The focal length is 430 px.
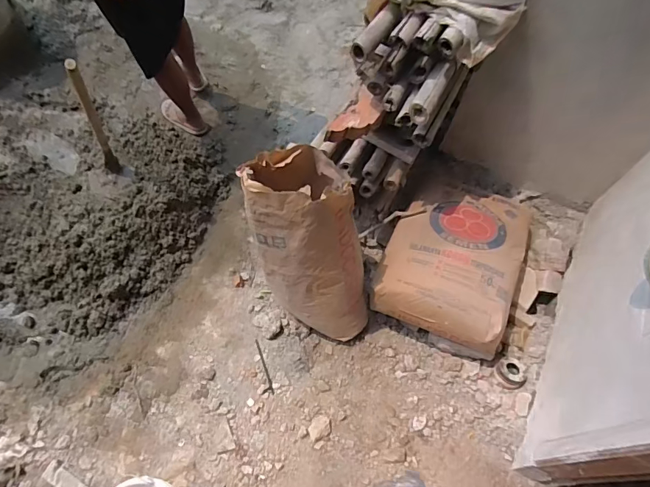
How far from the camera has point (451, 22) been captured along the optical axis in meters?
1.09

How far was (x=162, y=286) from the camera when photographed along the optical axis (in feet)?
5.03

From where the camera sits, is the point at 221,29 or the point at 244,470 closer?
the point at 244,470

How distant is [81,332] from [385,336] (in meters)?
1.02

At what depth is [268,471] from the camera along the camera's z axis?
1168 mm

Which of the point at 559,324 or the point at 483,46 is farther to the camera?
the point at 559,324

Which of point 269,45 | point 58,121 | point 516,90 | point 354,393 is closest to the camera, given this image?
point 354,393

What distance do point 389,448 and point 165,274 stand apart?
3.098 ft

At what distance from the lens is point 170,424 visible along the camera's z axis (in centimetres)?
126.8

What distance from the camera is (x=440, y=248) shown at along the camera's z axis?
1.30m

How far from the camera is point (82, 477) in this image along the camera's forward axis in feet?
3.96

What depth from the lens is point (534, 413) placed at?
1.21 meters

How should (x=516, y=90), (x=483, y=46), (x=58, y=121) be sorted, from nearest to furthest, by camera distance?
(x=483, y=46), (x=516, y=90), (x=58, y=121)

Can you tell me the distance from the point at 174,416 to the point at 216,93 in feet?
4.73

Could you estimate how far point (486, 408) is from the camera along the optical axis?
1.26 m

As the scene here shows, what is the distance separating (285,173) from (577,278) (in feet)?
3.14

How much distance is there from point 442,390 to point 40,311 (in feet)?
4.53

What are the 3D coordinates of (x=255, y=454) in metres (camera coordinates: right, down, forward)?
(-0.194, 0.584, 1.192)

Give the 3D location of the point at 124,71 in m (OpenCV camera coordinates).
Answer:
(-0.967, -0.826, 2.061)

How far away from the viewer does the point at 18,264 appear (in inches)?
61.44

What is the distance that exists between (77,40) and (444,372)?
231.0 cm

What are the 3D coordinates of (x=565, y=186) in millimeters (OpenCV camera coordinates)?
(850, -201, 1543)

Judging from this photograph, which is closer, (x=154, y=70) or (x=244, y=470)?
(x=244, y=470)
